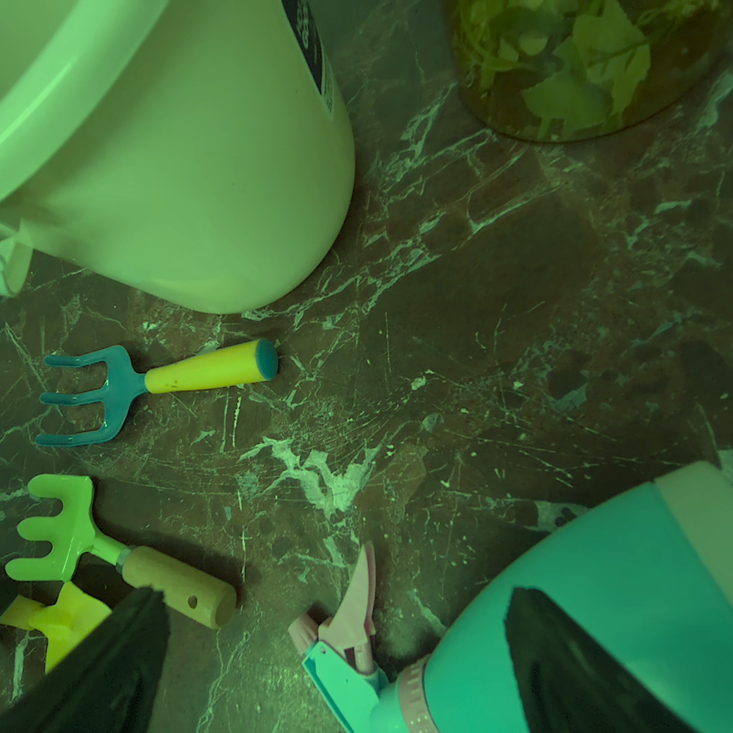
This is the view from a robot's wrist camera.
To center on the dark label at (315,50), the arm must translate left.
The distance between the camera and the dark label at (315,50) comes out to 191 mm.
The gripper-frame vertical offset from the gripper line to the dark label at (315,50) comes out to 126 mm up.
